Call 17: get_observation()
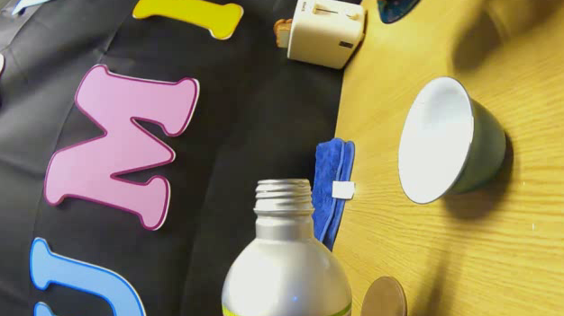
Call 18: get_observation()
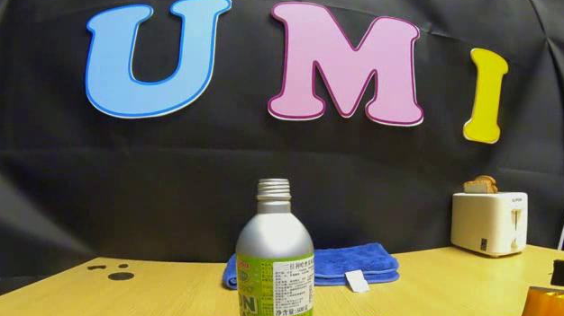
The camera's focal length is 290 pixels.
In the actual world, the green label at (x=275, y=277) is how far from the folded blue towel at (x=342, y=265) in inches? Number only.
10.4
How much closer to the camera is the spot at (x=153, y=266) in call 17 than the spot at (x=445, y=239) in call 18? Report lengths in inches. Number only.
4.4
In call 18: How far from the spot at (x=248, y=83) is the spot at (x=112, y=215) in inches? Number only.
13.2
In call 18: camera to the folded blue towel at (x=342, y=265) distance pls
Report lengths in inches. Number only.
15.5
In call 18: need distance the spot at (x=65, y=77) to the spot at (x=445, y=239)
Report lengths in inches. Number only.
32.6
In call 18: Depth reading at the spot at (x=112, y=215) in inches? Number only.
16.4
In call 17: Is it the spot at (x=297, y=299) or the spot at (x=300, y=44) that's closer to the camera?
spot at (x=297, y=299)
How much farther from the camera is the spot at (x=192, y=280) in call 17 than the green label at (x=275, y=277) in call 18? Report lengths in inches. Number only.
9.4
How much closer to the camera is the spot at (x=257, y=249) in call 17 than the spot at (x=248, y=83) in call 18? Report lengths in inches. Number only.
13.4
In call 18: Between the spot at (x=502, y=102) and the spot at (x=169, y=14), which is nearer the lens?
spot at (x=169, y=14)
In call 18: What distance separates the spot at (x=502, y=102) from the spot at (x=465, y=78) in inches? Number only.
5.7
